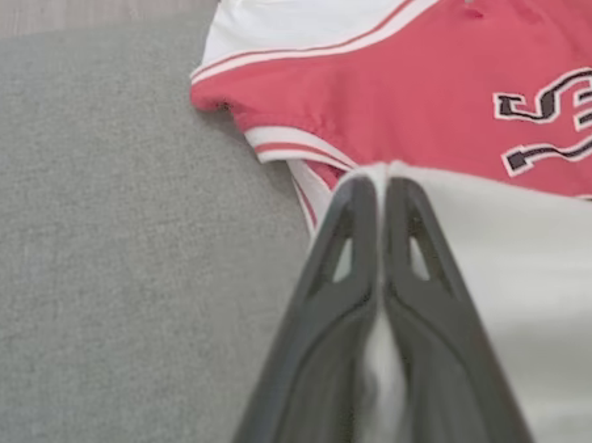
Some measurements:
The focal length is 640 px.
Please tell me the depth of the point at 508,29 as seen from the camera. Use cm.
33.3cm

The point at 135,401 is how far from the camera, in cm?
22.9cm

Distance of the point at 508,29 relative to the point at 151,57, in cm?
19.8cm

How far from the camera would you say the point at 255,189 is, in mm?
281mm

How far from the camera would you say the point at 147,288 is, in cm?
25.6cm

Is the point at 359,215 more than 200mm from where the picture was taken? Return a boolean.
False

